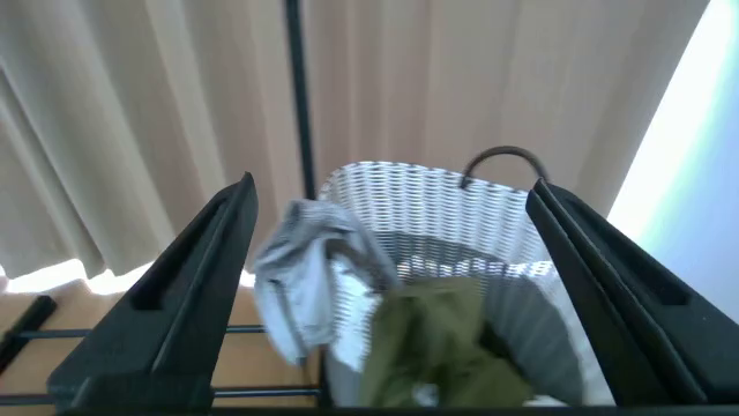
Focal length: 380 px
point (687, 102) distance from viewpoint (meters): 0.667
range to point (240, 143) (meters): 0.828
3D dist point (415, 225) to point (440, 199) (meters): 0.080
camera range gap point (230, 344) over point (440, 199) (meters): 0.166
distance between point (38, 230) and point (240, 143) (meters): 0.532
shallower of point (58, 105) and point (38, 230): point (58, 105)
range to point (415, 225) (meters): 0.698
